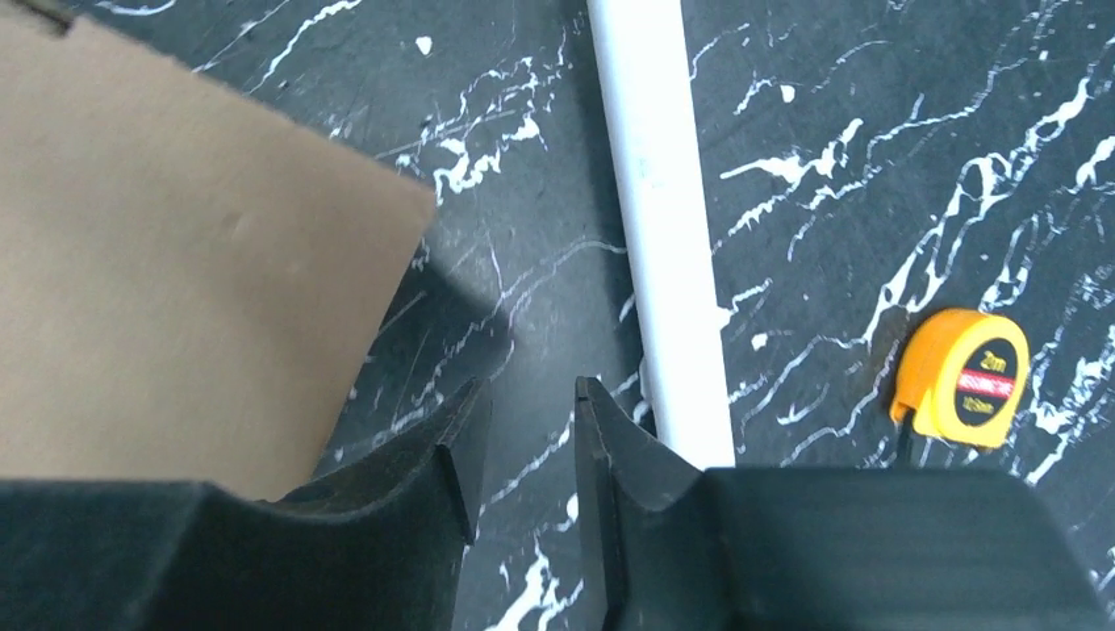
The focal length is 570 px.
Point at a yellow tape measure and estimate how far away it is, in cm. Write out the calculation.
Position in the image: (965, 358)
Edge pixels: (949, 437), (975, 311)
Span in pixels = √((975 − 949)² + (437 − 311)²) = 129 px
Actual span ≈ 5.4 cm
Distance = focal length × actual span / span in pixels = 570 × 5.4 / 129 = 23.9 cm
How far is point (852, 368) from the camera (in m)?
0.240
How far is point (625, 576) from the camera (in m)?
0.068
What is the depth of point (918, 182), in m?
0.231
